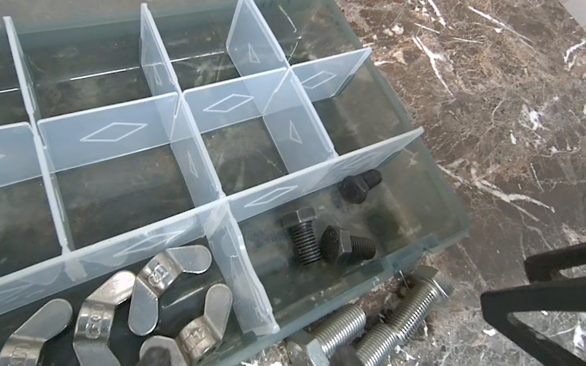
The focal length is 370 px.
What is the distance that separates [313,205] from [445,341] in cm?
12.1

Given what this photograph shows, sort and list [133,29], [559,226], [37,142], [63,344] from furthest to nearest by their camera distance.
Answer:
[559,226] → [133,29] → [63,344] → [37,142]

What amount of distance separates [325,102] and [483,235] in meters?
0.160

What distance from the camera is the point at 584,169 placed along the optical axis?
399 millimetres

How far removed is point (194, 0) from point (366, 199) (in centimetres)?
20.9

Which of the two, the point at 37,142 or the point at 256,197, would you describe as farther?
the point at 256,197

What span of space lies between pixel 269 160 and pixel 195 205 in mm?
64

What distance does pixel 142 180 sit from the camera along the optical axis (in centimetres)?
22.5

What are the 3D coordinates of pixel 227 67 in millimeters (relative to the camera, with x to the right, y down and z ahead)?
(-53, -85, 282)

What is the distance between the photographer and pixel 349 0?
14.77 inches

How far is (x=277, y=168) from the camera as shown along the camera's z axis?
0.266 meters

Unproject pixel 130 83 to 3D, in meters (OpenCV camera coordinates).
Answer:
(-0.115, -0.066, 0.245)

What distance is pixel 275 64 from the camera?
23.8cm

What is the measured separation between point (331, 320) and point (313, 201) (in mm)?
75

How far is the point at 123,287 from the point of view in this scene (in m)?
0.191

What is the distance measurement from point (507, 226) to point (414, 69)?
0.152 metres

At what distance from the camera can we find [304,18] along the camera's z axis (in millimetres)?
303

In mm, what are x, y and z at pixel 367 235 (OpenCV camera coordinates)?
(51, 34, 274)

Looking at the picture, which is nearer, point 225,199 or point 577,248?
point 225,199

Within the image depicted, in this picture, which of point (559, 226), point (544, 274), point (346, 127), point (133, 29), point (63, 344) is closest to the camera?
point (63, 344)

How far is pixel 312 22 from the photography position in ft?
1.009

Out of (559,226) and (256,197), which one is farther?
(559,226)

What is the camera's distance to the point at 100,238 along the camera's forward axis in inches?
8.01
